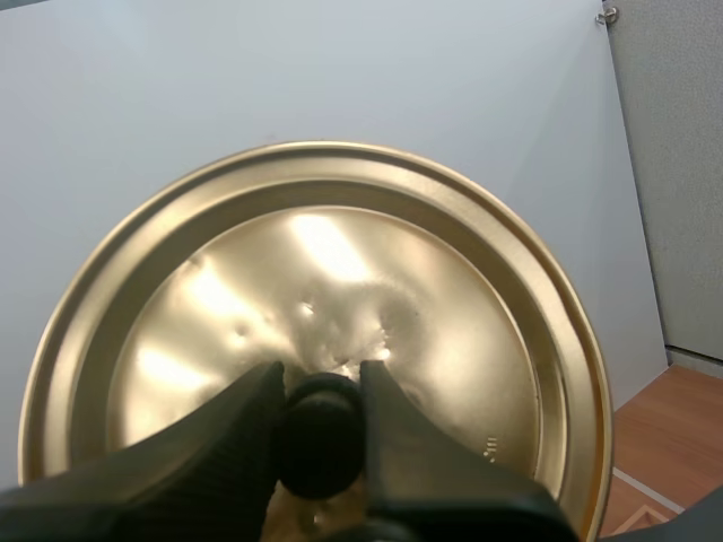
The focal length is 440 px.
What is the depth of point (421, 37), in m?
0.504
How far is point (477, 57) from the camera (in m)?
0.539
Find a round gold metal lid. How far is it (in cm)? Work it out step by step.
Location: (314, 256)
Edges: (62, 300), (599, 354)
Size in pixels = sqrt((599 - 62)^2 + (354 - 300)^2) = 540 px
Real size: about 16.2 cm
Depth = focal length * real size / size in pixels = 440 * 16.2 / 540 = 13.2 cm
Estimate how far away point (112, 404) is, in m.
0.136
